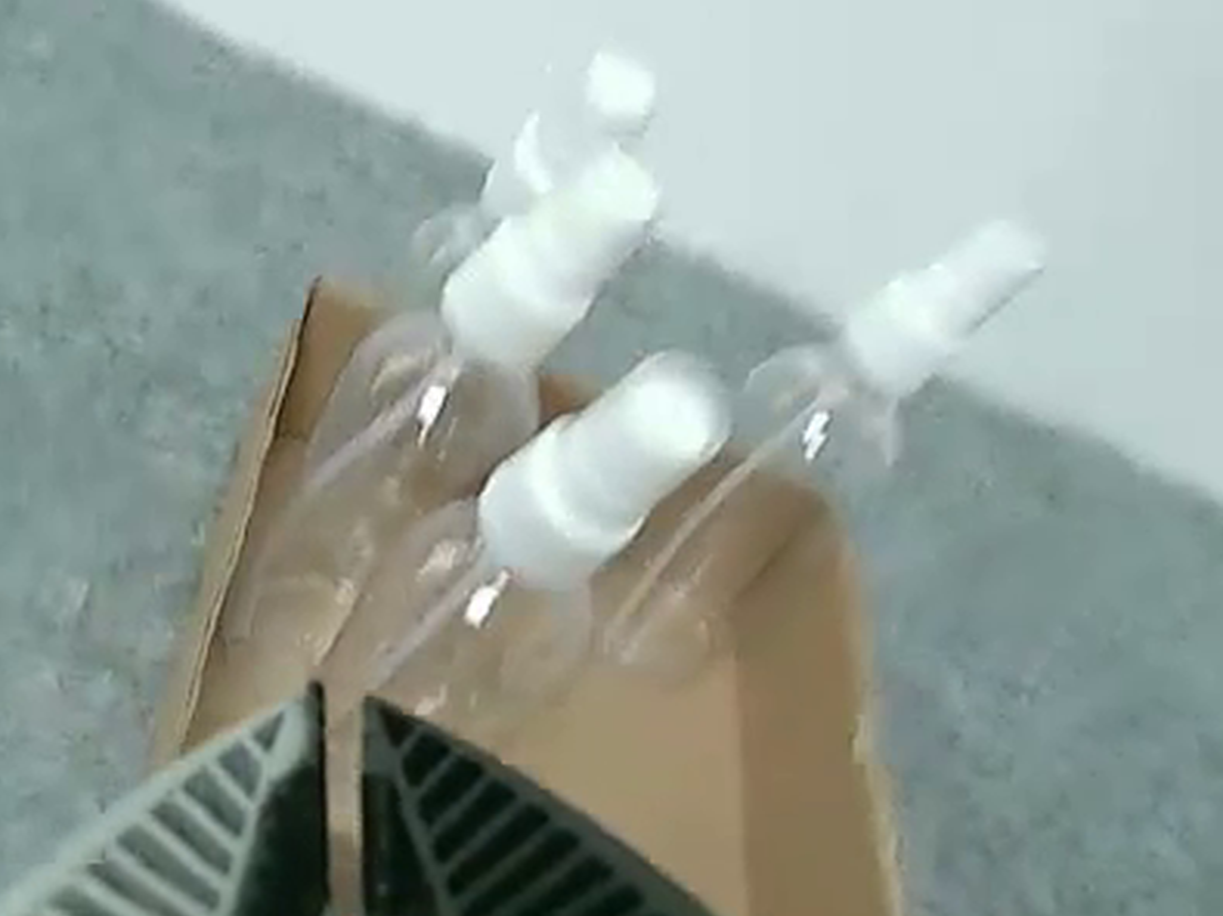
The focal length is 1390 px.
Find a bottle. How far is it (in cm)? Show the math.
Location: (822, 406)
Edges: (608, 645), (1003, 223)
Span in pixels = √((1003 - 608)² + (645 - 223)²) = 578 px
Actual span ≈ 16.9 cm
Depth = focal length × actual span / span in pixels = 1390 × 16.9 / 578 = 40.6 cm
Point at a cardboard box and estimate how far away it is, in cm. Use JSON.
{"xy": [738, 778], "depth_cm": 42.1}
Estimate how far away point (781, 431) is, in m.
0.40
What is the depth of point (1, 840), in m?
0.32
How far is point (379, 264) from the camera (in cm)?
50.5
